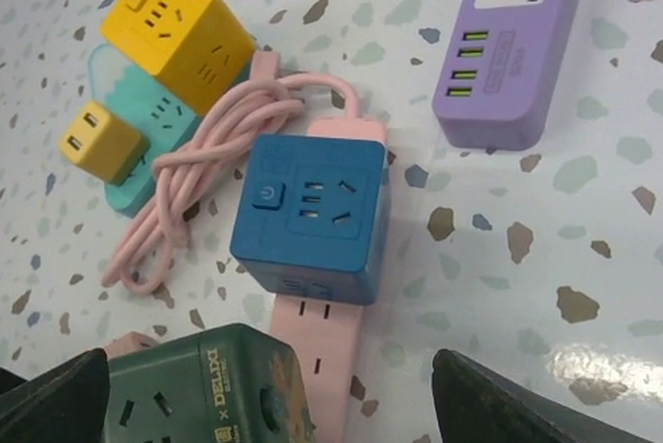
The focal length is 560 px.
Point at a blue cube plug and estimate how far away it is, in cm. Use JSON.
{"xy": [309, 237], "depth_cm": 23.3}
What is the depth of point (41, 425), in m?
0.108
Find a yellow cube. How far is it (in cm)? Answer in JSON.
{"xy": [170, 23], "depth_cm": 31.5}
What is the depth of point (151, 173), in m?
0.366
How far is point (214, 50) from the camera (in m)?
0.334
